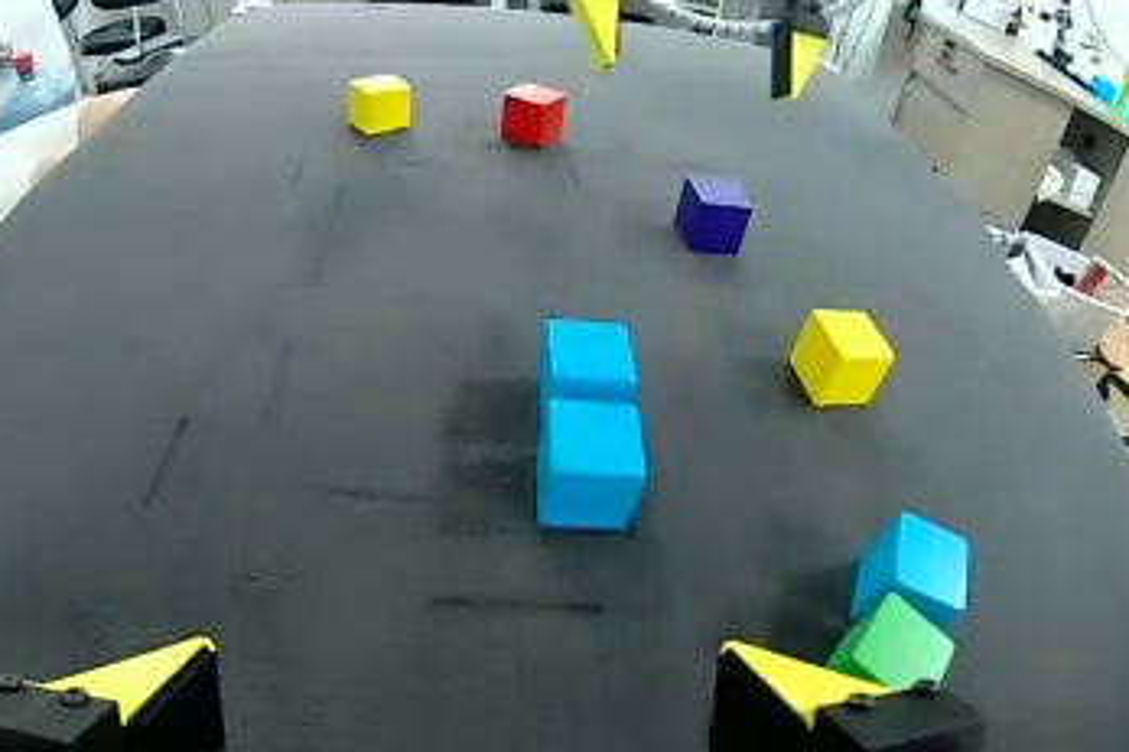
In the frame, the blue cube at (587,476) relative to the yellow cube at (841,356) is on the left.
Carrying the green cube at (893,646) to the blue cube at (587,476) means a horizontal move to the left in the frame.
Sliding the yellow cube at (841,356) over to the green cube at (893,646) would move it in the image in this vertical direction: down.
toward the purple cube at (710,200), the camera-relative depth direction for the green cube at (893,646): farther
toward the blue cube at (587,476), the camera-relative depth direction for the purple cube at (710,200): closer
